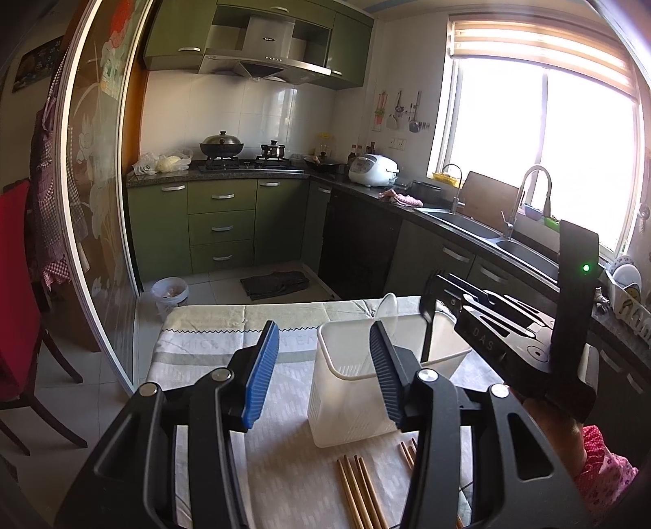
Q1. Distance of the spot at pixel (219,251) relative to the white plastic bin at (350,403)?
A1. Looks like 165.7 cm.

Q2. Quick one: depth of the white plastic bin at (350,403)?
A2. The depth is 18.0 cm.

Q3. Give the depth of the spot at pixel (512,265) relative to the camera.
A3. Estimated at 69.5 cm.

